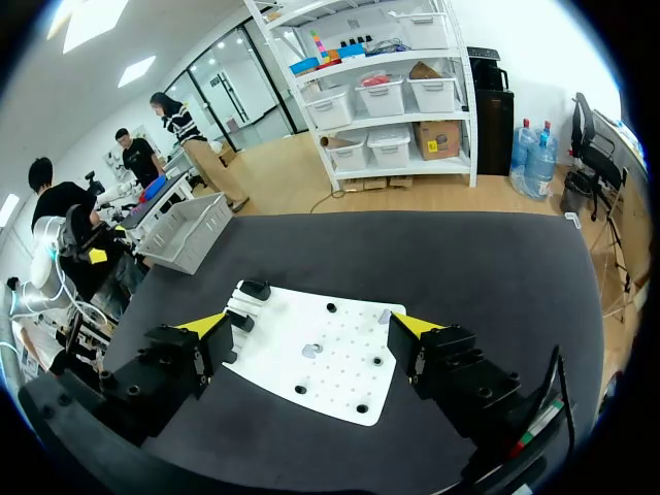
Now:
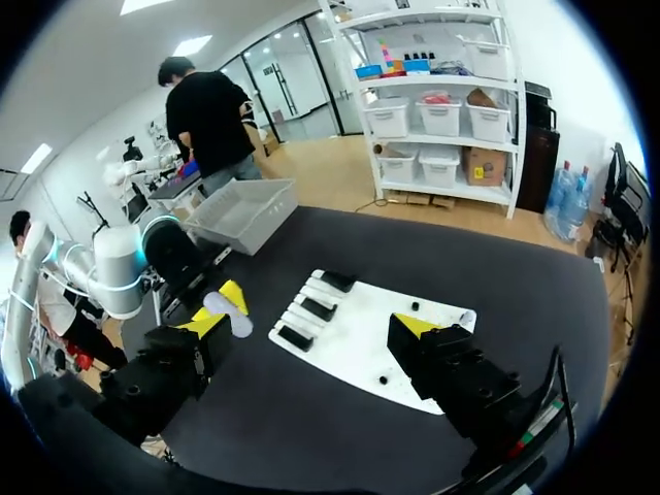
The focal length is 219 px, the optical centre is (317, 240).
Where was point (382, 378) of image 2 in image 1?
[297, 388]
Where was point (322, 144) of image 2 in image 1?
[277, 146]
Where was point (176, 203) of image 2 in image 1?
[140, 231]
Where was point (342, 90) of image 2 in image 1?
[289, 88]
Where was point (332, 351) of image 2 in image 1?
[256, 361]
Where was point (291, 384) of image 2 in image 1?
[226, 395]
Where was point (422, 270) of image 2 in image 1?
[342, 265]
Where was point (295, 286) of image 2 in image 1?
[224, 299]
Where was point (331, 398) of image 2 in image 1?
[259, 407]
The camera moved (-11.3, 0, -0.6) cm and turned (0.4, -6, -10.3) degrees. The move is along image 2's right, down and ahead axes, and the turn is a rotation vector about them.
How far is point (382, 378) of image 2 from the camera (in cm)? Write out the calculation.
Same point in image 1: (297, 388)
Lens distortion: too large to triangulate
Depth by eye ≈ 22.6 cm
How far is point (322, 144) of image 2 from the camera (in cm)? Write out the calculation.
Same point in image 1: (277, 146)
Lens distortion: too large to triangulate
Depth by eye ≈ 334.9 cm
